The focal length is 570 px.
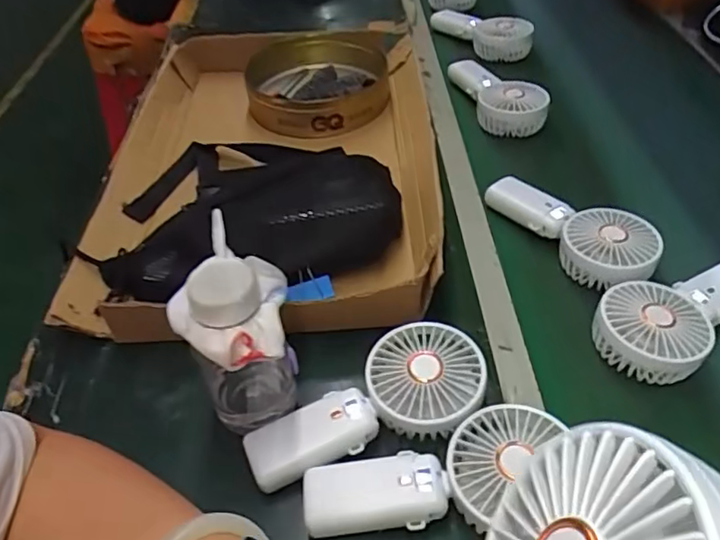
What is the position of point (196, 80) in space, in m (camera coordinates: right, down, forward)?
(-0.220, -0.255, 0.767)

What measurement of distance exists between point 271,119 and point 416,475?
0.476m

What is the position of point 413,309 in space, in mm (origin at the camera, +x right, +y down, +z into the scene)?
(45, 33, 477)

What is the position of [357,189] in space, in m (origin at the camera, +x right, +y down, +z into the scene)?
(-0.003, -0.078, 0.551)

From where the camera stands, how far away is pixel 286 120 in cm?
69.1

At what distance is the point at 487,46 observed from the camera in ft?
2.790

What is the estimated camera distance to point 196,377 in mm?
460

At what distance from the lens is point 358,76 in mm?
727

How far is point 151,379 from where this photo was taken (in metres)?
0.468

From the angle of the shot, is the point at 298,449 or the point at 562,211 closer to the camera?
the point at 298,449

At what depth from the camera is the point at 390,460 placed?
0.391m

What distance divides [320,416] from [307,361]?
3.74 inches

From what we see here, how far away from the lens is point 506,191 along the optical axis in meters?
0.610

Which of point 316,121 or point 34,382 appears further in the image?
point 316,121

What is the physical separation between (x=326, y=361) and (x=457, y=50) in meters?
0.572

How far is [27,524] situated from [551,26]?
2.929 feet

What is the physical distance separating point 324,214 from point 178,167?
22.2 centimetres

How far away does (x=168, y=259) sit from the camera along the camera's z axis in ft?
1.678

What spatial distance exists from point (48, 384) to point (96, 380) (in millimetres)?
41

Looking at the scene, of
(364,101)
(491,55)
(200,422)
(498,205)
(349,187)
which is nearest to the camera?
(200,422)

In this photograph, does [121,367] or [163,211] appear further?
[163,211]

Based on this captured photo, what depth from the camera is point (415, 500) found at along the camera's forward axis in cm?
37.2

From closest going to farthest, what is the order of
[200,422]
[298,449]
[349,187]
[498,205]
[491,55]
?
[298,449] < [200,422] < [349,187] < [498,205] < [491,55]
